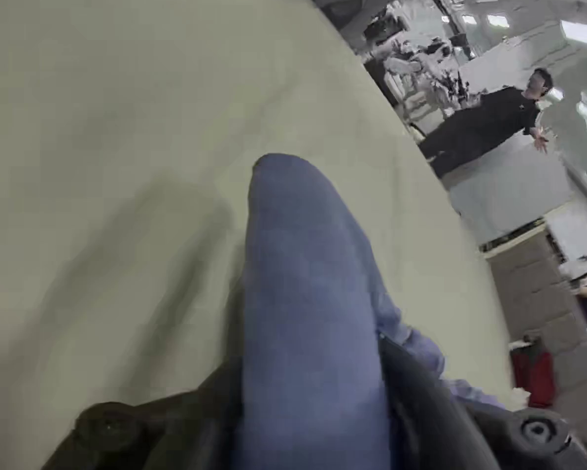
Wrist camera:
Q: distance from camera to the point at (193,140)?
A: The depth is 14.3 centimetres.
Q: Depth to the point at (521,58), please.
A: 354.4 centimetres.
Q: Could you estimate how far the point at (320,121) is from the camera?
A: About 29.0 centimetres.
